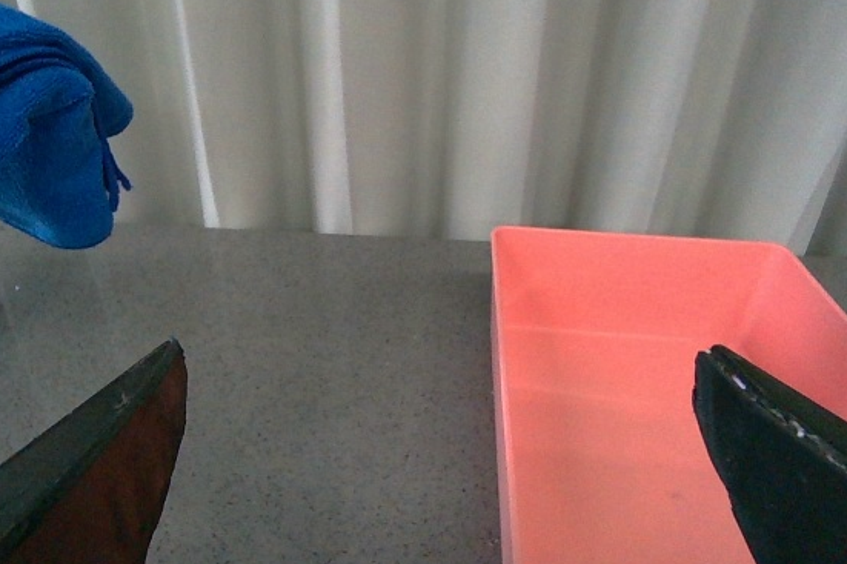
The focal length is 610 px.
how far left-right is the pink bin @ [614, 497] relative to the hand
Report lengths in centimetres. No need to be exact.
15 right

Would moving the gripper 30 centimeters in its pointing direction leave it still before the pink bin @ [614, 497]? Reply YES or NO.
NO

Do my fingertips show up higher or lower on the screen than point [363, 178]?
lower

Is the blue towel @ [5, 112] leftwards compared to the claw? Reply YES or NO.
YES

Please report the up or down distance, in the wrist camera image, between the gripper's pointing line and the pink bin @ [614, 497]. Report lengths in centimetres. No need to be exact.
30 down

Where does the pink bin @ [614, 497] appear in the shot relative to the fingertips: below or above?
below

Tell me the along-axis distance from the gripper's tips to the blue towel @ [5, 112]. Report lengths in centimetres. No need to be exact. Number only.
17

